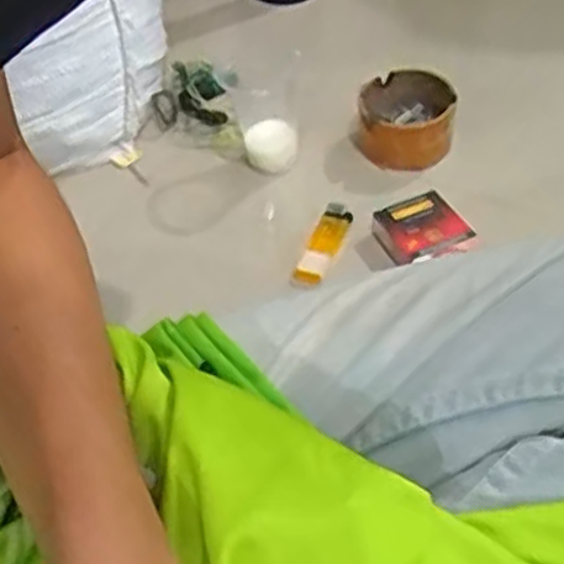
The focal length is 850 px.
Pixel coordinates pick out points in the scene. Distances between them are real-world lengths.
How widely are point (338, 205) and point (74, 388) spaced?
1.337 feet

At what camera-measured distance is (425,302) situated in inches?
15.32

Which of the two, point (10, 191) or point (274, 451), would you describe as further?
point (10, 191)

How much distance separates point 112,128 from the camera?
29.88 inches

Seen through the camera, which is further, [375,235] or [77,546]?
[375,235]

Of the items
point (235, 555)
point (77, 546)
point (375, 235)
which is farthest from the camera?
point (375, 235)

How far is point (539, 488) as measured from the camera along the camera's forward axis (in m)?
0.34

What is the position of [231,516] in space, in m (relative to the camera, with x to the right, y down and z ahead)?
(-0.018, 0.083, 0.295)

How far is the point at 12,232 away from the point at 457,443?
20.1cm

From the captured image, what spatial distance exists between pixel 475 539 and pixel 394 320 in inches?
4.32

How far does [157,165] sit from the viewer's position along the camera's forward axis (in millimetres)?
757

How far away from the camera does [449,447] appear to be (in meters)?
0.35

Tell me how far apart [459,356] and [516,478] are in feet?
0.18

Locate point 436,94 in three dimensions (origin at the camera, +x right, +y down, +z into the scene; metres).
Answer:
(0.131, -0.159, 0.734)

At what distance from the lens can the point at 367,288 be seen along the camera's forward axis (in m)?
0.42

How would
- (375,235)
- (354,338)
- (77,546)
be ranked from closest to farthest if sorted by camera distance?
(77,546)
(354,338)
(375,235)

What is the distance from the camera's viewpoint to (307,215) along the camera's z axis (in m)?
0.72

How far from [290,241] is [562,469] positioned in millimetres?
397

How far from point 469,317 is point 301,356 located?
7.8 centimetres

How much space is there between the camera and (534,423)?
345mm

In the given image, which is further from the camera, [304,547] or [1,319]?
[1,319]

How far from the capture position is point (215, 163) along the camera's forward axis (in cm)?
76.1

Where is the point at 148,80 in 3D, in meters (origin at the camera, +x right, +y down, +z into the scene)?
(-0.120, -0.180, 0.769)
